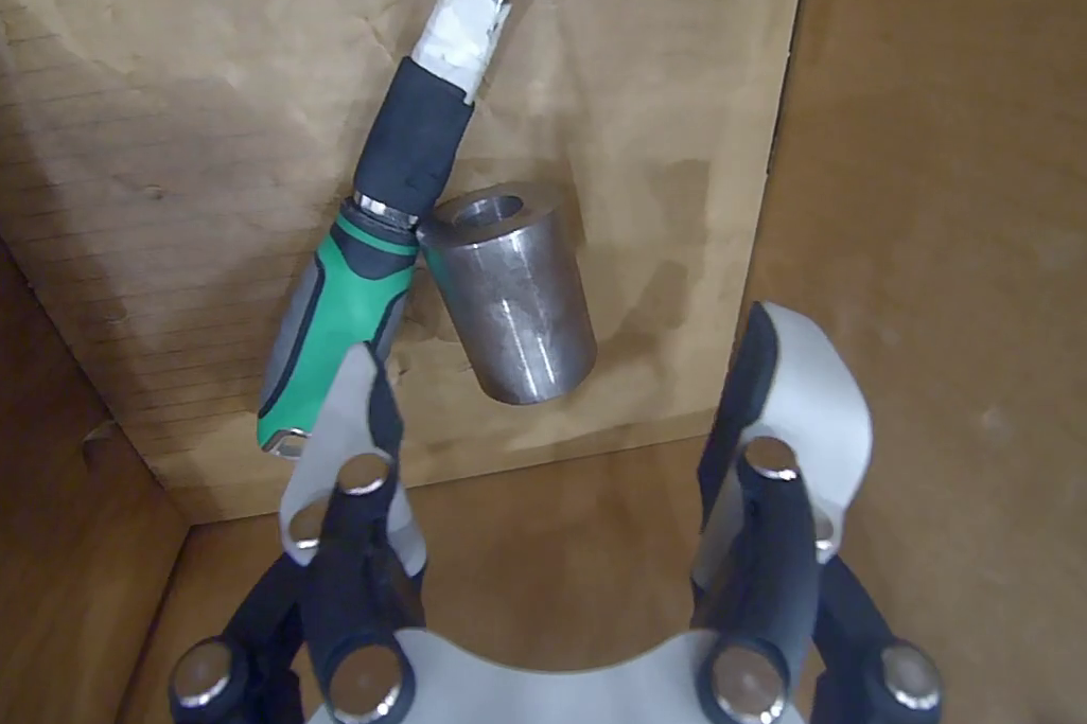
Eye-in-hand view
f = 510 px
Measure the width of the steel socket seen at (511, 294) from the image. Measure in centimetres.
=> 3.6 centimetres.
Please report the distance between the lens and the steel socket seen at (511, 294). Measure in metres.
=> 0.129 metres.
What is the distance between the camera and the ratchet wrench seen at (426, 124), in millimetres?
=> 119 millimetres.
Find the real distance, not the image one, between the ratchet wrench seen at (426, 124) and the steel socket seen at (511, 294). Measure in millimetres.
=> 45 millimetres.
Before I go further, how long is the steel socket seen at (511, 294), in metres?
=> 0.061 metres.
